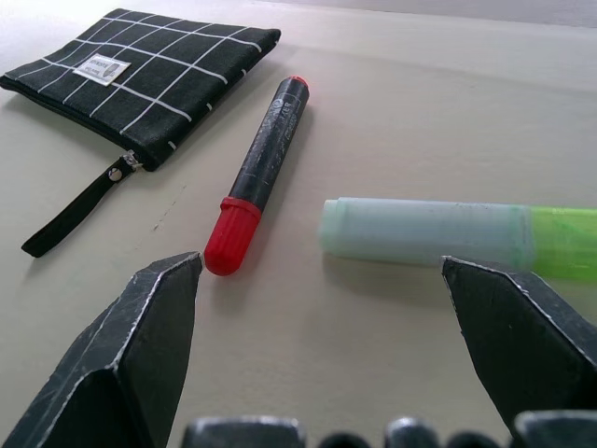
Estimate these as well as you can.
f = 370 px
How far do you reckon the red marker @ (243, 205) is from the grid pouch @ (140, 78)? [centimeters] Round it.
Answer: 14cm.
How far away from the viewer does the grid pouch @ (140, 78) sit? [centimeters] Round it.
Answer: 25cm.
